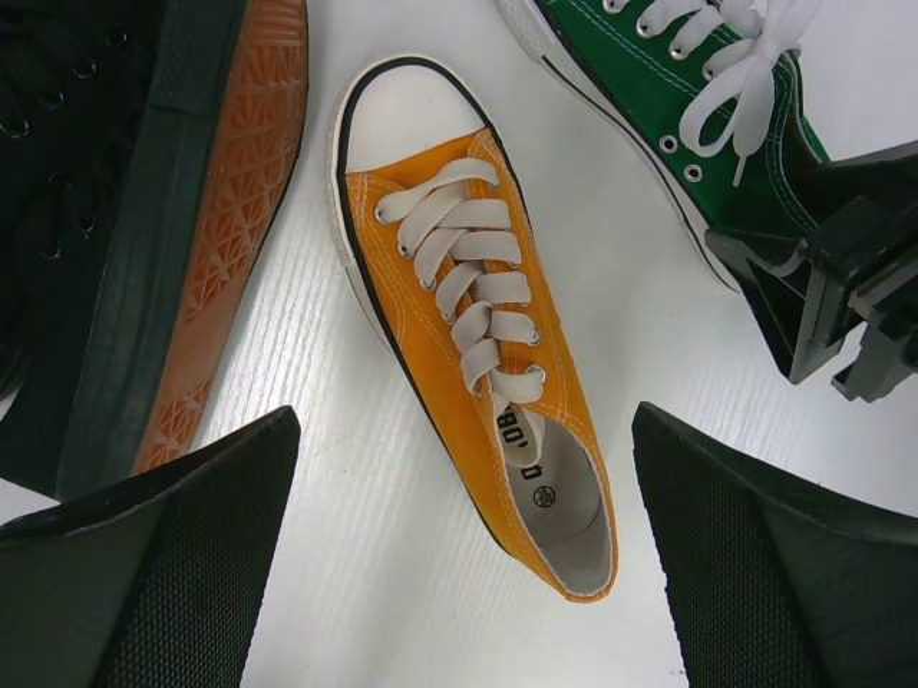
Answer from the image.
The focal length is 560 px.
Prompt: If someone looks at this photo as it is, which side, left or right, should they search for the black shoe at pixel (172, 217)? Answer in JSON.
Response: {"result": "left"}

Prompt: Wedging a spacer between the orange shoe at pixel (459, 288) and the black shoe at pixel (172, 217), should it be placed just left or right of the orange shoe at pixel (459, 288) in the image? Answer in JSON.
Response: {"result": "left"}

